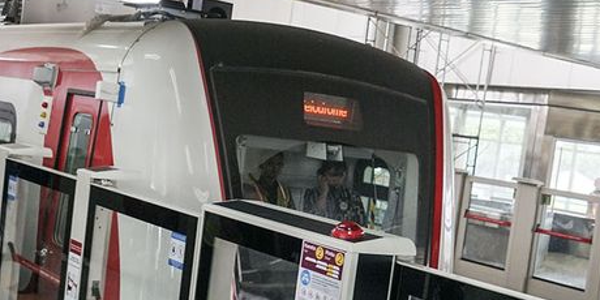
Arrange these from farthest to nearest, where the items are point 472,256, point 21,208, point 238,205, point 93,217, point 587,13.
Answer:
point 472,256, point 587,13, point 21,208, point 93,217, point 238,205

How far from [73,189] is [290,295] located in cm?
166

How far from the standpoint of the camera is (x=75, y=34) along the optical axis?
21.7 ft

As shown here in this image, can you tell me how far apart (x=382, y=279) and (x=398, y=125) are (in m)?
2.74

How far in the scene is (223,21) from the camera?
18.2 feet

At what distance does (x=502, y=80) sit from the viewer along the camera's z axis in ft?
70.5

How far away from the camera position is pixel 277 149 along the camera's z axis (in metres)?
5.29

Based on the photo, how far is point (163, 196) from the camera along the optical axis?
5157 mm

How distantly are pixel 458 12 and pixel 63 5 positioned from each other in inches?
212

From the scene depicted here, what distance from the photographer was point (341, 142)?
220 inches

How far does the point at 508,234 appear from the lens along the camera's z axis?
13519 millimetres

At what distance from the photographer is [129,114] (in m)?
5.54

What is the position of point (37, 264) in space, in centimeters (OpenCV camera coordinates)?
(-171, 74, 612)

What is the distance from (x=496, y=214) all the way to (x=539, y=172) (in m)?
7.46

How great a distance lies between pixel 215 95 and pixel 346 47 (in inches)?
42.1

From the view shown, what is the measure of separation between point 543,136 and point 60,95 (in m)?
16.4

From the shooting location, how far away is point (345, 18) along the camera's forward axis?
24.3 meters

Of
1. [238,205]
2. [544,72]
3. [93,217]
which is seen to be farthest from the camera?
[544,72]

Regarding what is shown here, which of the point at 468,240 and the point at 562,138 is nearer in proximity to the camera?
the point at 468,240

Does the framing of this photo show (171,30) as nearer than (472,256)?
Yes

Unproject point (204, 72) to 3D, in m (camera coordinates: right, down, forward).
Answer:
(-0.52, -0.42, 5.16)

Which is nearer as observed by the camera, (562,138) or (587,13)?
(587,13)

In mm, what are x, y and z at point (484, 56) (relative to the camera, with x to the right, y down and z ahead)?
(4157, -2087, 21529)
